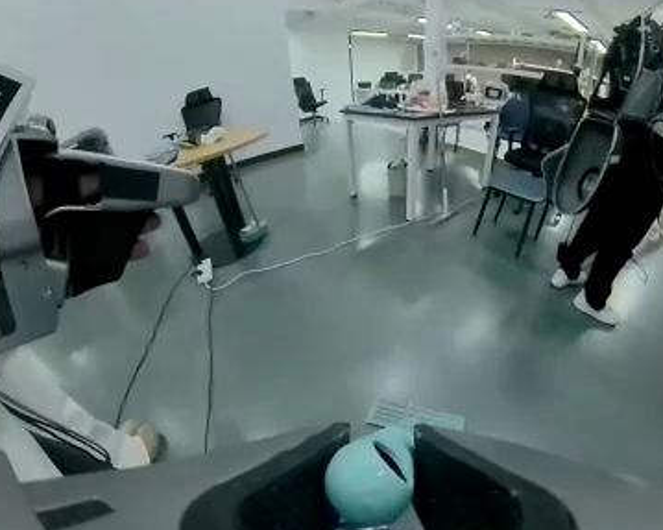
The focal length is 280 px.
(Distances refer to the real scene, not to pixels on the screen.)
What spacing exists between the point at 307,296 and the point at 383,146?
2751 millimetres

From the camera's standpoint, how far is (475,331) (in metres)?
1.14

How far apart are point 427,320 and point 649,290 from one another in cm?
155.3

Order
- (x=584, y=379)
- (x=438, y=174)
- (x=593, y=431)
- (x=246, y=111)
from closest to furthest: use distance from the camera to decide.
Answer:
(x=593, y=431)
(x=584, y=379)
(x=438, y=174)
(x=246, y=111)

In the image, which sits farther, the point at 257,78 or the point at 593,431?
the point at 257,78

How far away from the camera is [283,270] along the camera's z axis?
1731mm

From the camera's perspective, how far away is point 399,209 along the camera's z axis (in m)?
2.13

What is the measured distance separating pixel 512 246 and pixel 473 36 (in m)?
2.97

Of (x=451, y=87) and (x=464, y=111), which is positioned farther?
(x=451, y=87)

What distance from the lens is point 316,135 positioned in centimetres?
430.6

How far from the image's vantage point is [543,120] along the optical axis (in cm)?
176.4

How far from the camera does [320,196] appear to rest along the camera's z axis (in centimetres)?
249.3

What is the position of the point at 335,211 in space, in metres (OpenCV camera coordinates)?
(0.024, -0.428, 2.234)

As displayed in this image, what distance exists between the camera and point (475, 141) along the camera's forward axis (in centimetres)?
318.0

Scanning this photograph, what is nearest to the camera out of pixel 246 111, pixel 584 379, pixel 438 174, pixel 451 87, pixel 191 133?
pixel 584 379

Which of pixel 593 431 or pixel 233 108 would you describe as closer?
pixel 593 431

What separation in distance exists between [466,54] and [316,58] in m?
2.59

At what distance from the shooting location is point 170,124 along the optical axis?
9.311 feet

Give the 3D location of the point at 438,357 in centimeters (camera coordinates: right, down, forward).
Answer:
(44.7, 39.6, 108.4)

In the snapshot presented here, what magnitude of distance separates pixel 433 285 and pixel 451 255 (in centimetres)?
30.4

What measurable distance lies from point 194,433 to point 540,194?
6.674ft

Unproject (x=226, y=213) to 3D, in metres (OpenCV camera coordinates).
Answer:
(-0.652, -0.318, 1.725)

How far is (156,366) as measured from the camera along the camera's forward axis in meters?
1.30
